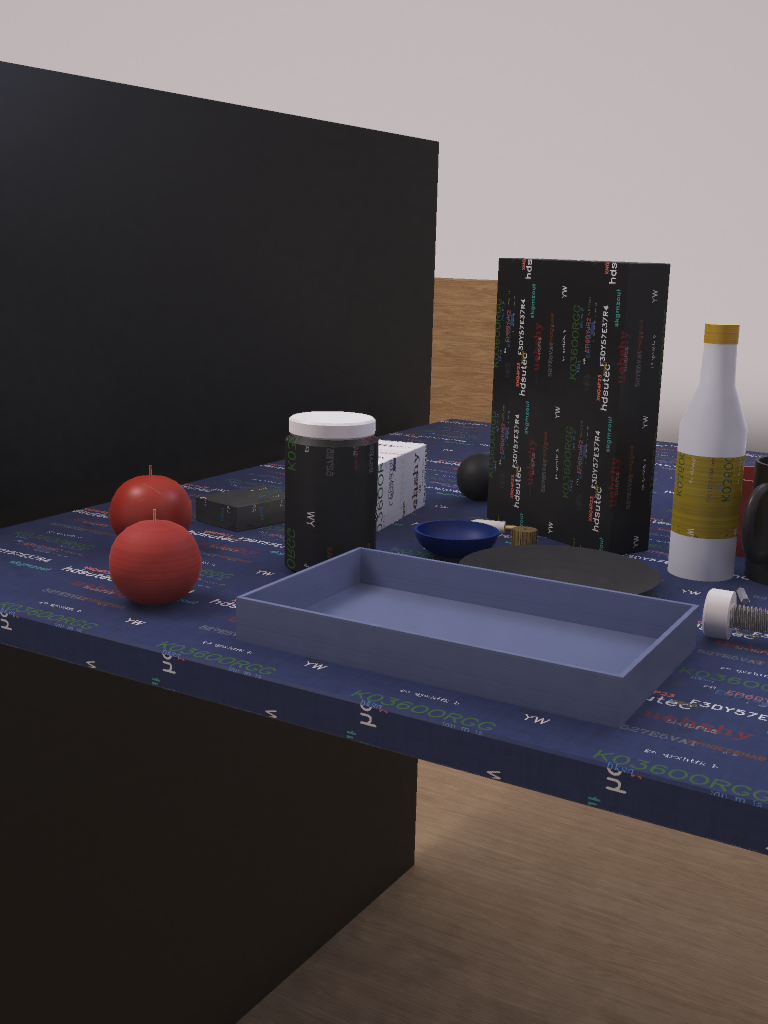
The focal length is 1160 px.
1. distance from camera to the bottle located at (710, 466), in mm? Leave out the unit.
1040
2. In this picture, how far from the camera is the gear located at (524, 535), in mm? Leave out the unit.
1142
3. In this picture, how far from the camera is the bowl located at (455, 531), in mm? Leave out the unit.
1167
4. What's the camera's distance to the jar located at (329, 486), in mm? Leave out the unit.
1010
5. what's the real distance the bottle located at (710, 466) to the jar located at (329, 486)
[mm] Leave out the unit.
341
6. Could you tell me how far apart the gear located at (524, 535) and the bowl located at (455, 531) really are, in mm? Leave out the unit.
71
